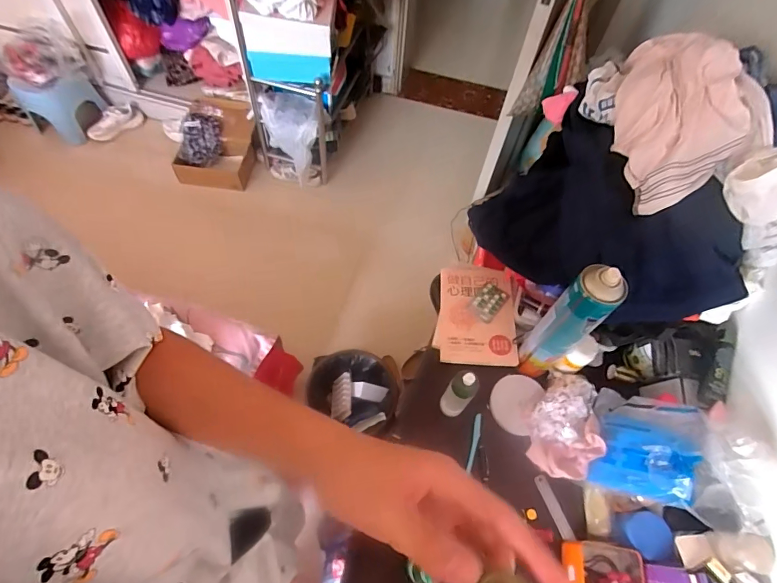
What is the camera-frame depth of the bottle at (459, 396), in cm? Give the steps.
Opposite edges: (474, 373), (443, 413)
Physical size across the view ≈ 8.4 cm
Size in pixels = √((474 - 443)² + (413 - 373)²) = 51 px
Focal length ≈ 420 px
Depth = focal length · physical size / size in pixels = 420 · 8.4 / 51 = 69.2 cm
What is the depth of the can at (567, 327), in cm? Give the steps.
Opposite edges: (519, 370), (619, 270)
Physical size across the view ≈ 22.8 cm
Size in pixels = √((619 - 519)² + (370 - 270)²) = 141 px
Depth = focal length · physical size / size in pixels = 420 · 22.8 / 141 = 67.9 cm
